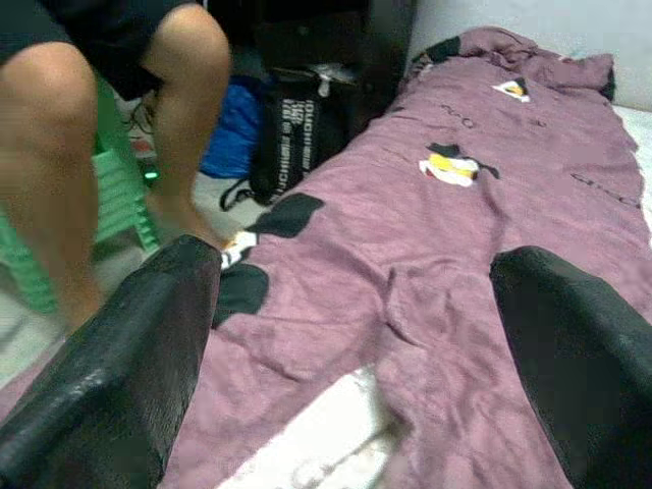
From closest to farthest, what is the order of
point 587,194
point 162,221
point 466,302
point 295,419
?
point 295,419 < point 466,302 < point 587,194 < point 162,221

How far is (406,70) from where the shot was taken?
1.25m

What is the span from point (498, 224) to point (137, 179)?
0.79 m

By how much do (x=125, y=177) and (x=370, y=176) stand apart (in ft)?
2.01

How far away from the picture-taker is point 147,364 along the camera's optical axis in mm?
62

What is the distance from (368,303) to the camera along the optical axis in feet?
1.09

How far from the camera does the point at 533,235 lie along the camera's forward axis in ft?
1.47

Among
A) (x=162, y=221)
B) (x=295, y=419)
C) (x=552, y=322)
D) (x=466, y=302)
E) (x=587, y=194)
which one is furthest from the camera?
(x=162, y=221)

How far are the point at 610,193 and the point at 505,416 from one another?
1.688 ft

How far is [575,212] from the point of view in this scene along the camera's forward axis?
50.6cm

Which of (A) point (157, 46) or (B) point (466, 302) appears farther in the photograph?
(A) point (157, 46)

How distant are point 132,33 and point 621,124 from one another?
0.91 m

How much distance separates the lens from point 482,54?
1091 millimetres

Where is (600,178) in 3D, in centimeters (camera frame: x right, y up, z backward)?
(40.6, 9.3, -61.5)

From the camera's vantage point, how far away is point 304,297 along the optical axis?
0.33 meters

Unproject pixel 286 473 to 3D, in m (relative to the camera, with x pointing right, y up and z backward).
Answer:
(-0.018, -0.106, -0.189)

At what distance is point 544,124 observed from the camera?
2.558 ft

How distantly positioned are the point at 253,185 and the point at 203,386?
104.2 cm

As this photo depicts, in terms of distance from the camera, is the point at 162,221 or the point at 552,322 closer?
the point at 552,322

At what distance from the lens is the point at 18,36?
0.49 m

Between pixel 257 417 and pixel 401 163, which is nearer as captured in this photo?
pixel 257 417

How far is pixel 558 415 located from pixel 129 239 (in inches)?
43.81

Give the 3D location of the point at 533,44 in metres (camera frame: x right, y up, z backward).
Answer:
(0.546, 0.522, -1.095)
